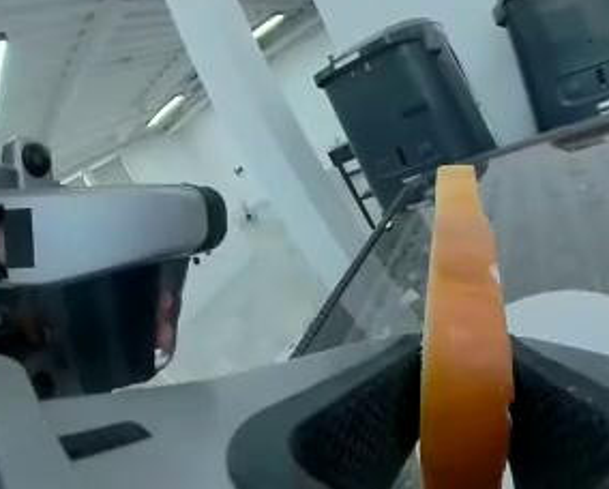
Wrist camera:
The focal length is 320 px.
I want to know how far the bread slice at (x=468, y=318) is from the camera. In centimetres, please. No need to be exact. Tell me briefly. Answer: The bread slice at (x=468, y=318) sits 8 centimetres from the camera.
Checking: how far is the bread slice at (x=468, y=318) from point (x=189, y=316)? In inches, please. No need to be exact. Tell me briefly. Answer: As the crow flies, the bread slice at (x=468, y=318) to point (x=189, y=316) is 179 inches.
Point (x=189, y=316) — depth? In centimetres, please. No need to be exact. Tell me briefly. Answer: The camera sees point (x=189, y=316) at a depth of 429 centimetres.
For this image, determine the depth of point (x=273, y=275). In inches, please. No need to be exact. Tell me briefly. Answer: Point (x=273, y=275) lies at roughly 150 inches from the camera.
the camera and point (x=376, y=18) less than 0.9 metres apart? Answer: No
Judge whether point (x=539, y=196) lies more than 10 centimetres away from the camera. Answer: Yes
